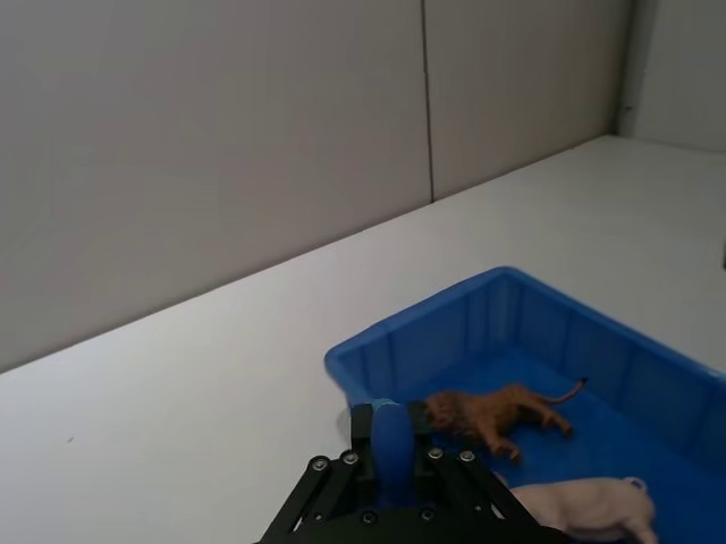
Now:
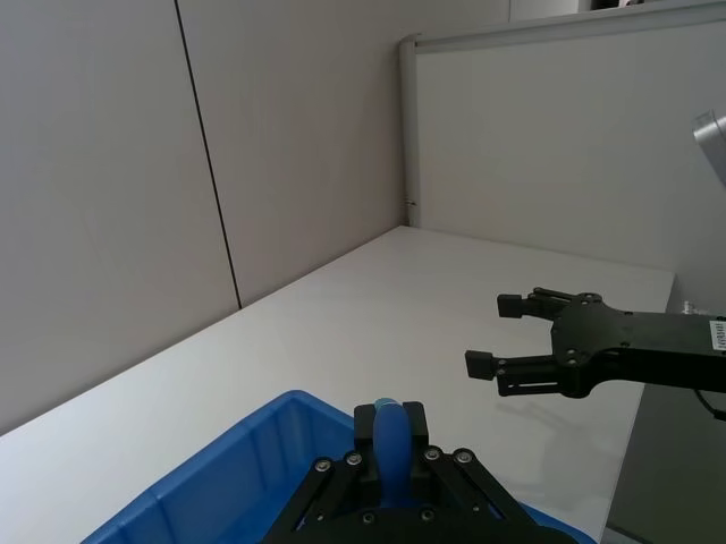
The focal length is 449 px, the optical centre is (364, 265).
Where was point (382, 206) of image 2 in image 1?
[592, 109]
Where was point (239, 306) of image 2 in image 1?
[432, 199]
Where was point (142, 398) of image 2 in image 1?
[350, 264]
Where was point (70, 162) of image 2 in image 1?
[309, 39]
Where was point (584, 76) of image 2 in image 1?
out of view
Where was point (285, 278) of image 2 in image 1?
[478, 176]
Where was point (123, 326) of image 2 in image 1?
[335, 201]
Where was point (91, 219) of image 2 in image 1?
[320, 96]
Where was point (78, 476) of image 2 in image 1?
[305, 314]
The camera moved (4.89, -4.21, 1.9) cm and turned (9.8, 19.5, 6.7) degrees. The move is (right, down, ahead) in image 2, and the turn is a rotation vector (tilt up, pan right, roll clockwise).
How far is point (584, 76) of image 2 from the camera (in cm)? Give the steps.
In image 1: out of view, so can't triangulate
Depth by eye ~ 63.3 cm
